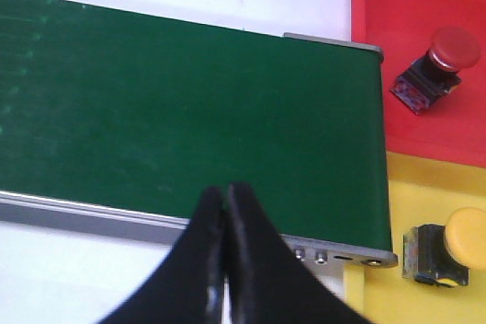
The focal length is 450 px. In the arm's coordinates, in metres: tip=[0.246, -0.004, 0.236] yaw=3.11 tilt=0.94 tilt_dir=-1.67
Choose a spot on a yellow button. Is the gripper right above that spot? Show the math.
Yellow button: at (477, 243)
Going straight down, the gripper lands at: (210, 315)
Gap right in the image ~ 0.159 m
Gap up in the image ~ 0.038 m
Image right, in the arm's axes = (cos(yaw), sin(yaw)) = (cos(3.11), sin(3.11)) = (-1.000, 0.032)
Image up, in the arm's axes = (-sin(yaw), cos(yaw)) = (-0.032, -1.000)
Move = gap right * image right + gap up * image up = 0.159 * (-1.000, 0.032) + 0.038 * (-0.032, -1.000) = (-0.160, -0.033) m
Target = tip + move = (0.246, -0.004) + (-0.160, -0.033) = (0.086, -0.037) m
Length of the move = sqrt((-0.160)**2 + (-0.033)**2) = 0.163 m
Lined up (within 0.02 m)? 0.163 >= 0.02, so no
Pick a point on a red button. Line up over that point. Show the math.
Red button: at (454, 52)
Going straight down, the gripper lands at: (210, 315)
Gap right in the image ~ 0.183 m
Gap up in the image ~ 0.180 m
Image right, in the arm's axes = (cos(yaw), sin(yaw)) = (cos(3.11), sin(3.11)) = (-1.000, 0.032)
Image up, in the arm's axes = (-sin(yaw), cos(yaw)) = (-0.032, -1.000)
Move = gap right * image right + gap up * image up = 0.183 * (-1.000, 0.032) + 0.180 * (-0.032, -1.000) = (-0.189, -0.174) m
Target = tip + move = (0.246, -0.004) + (-0.189, -0.174) = (0.057, -0.178) m
Length of the move = sqrt((-0.189)**2 + (-0.174)**2) = 0.257 m
Lined up before moving (within 0.02 m)? 0.257 >= 0.02, so no
